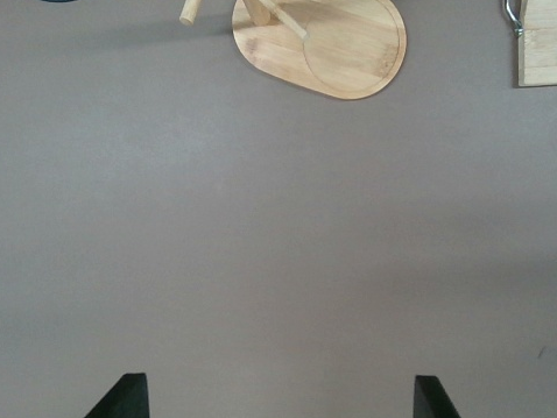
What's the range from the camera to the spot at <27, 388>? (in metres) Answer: approximately 0.652 m
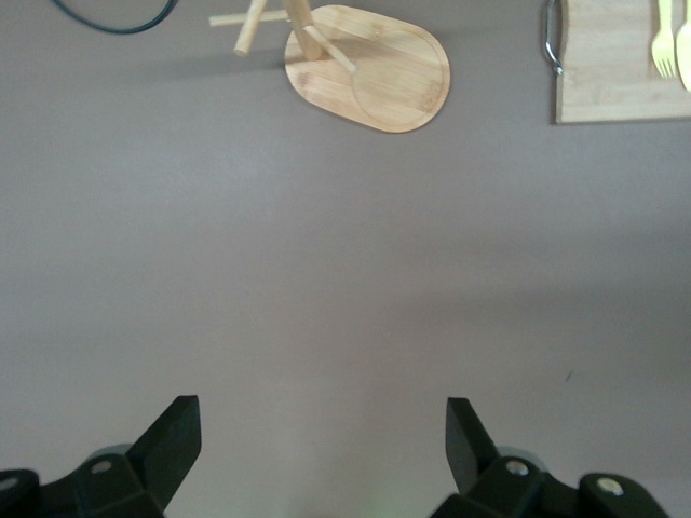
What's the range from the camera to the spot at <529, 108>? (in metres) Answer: approximately 0.556 m
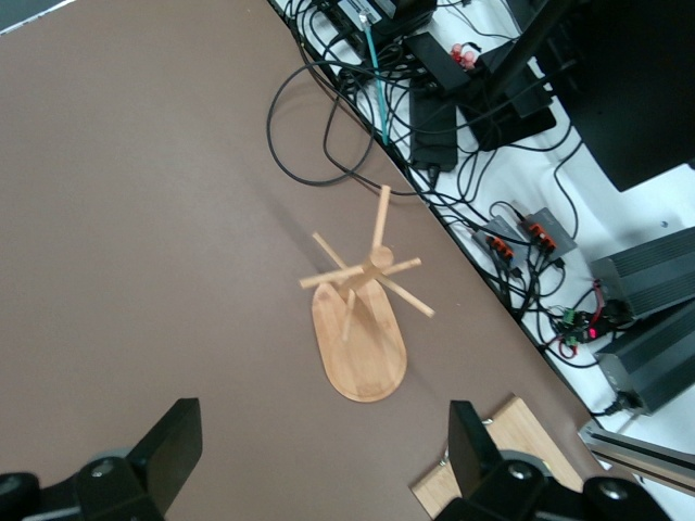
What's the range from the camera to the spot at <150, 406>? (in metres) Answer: approximately 0.639 m
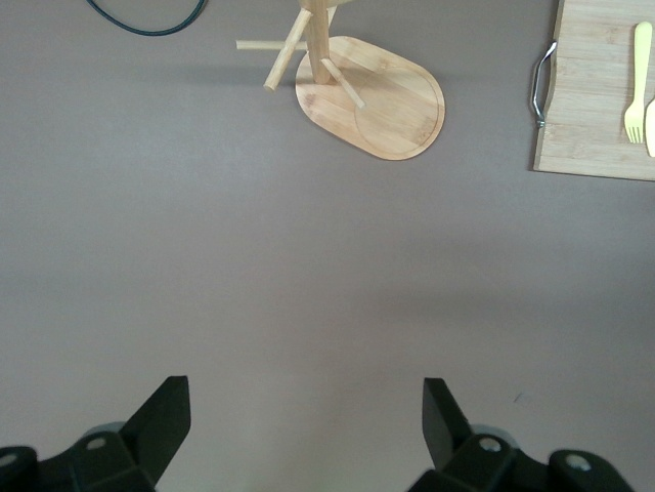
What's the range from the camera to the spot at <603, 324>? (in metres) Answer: approximately 0.618 m
